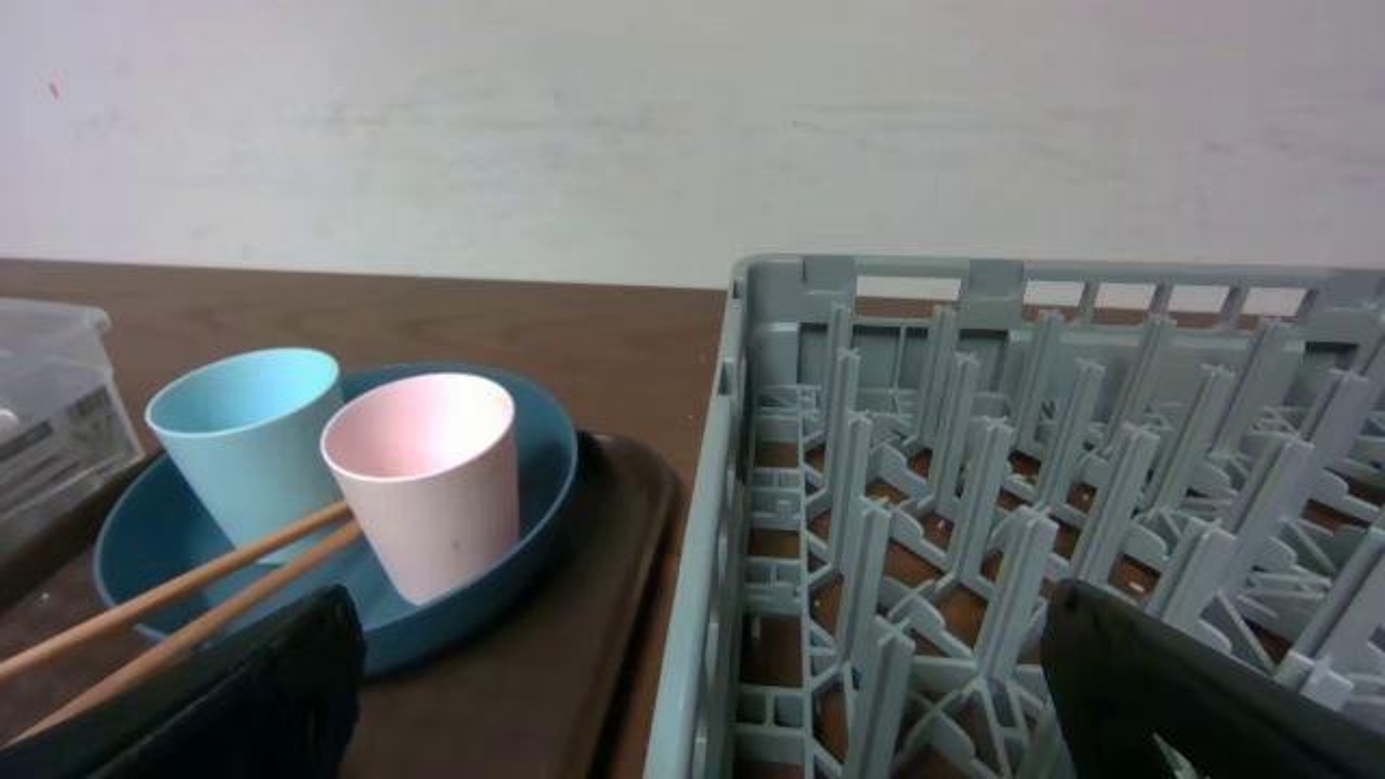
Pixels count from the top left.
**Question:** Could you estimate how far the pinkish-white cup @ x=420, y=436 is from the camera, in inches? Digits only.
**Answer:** 12.3

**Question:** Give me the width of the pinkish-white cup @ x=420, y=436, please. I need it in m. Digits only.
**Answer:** 0.067

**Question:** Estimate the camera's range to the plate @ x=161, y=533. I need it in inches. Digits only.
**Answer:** 12.1

